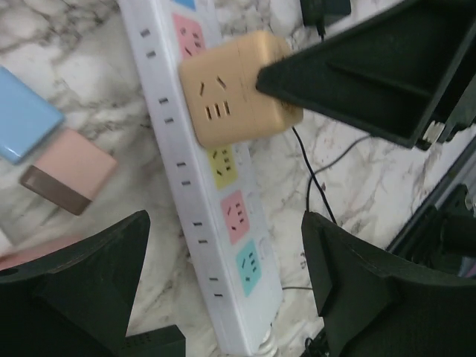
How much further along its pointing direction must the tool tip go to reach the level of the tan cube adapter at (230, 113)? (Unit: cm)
~5.5 cm.
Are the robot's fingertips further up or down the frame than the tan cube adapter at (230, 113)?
Down.
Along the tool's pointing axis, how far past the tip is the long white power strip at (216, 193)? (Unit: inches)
~1.5 in.
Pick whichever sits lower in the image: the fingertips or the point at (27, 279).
The point at (27, 279).
